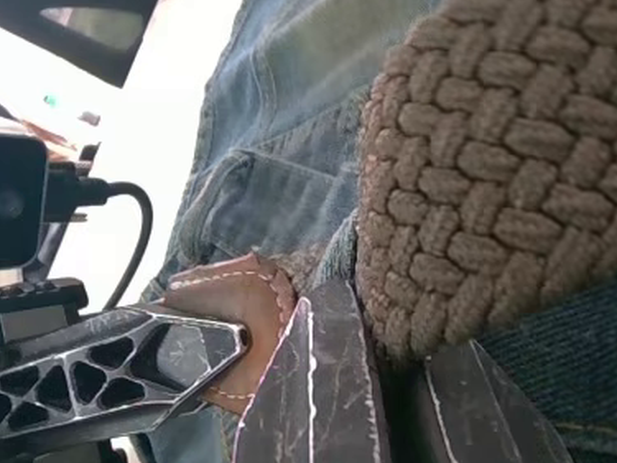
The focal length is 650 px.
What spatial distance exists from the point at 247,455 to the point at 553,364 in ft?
0.218

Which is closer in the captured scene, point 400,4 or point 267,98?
point 400,4

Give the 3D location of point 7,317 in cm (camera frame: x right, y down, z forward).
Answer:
(-7.3, 2.1, 15.9)

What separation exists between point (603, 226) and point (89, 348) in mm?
108

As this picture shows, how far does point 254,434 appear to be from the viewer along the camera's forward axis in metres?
0.064

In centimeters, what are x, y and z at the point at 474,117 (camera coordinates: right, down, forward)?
(1.7, -1.1, 6.4)

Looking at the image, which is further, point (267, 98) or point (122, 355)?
point (267, 98)

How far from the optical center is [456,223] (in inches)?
2.57

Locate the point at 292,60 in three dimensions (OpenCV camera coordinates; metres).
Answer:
(-0.007, -0.078, 0.296)

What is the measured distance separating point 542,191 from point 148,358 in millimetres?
95

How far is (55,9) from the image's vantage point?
0.973 metres

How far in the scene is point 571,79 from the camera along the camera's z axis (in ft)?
0.200

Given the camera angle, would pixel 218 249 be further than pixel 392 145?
Yes

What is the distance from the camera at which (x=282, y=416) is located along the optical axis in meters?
0.064

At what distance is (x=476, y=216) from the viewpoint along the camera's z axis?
64 millimetres

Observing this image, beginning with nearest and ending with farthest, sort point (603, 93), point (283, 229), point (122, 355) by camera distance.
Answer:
point (603, 93)
point (122, 355)
point (283, 229)

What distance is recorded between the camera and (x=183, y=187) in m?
0.369

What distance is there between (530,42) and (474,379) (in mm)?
35

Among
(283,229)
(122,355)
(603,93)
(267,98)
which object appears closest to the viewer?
(603,93)

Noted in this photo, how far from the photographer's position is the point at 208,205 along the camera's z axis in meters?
0.275

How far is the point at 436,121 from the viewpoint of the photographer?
66mm

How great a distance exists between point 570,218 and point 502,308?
0.011m
